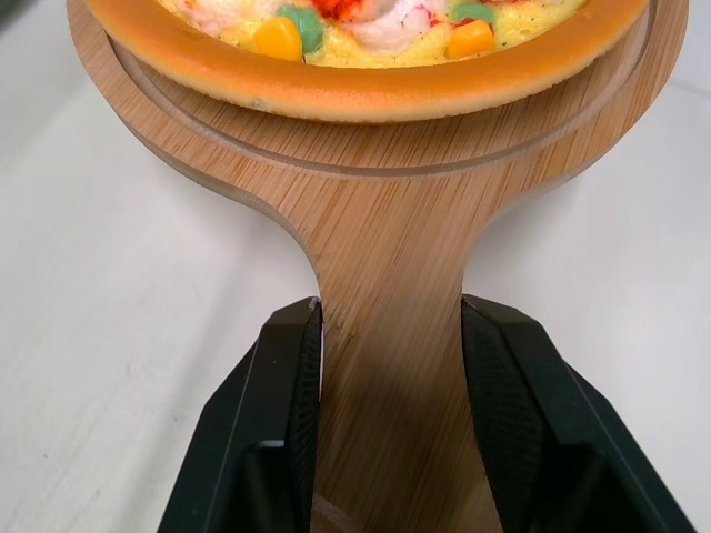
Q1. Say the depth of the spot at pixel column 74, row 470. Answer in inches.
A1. 4.9in

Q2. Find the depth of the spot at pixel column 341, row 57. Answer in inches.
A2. 4.3in

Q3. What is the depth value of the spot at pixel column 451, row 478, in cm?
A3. 8.4cm

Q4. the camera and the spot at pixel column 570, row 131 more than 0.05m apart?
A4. yes

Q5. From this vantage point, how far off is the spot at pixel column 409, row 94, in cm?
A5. 8.9cm

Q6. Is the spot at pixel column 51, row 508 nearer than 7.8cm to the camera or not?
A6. no

